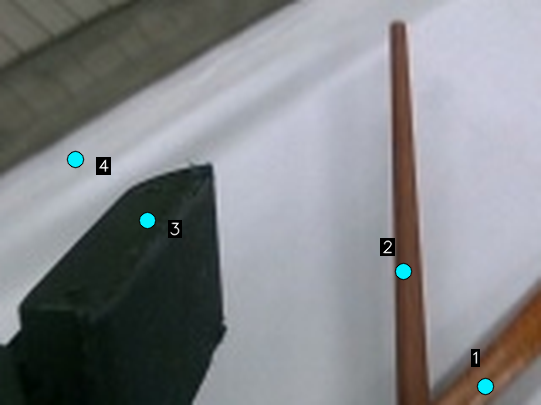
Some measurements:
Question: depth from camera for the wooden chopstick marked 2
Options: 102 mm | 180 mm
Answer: 180 mm

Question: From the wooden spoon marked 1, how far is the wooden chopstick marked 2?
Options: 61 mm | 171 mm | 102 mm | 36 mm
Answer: 36 mm

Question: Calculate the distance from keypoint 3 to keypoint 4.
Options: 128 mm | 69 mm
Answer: 128 mm

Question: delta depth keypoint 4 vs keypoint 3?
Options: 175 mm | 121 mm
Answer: 121 mm

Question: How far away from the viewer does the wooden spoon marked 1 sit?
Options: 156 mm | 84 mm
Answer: 156 mm

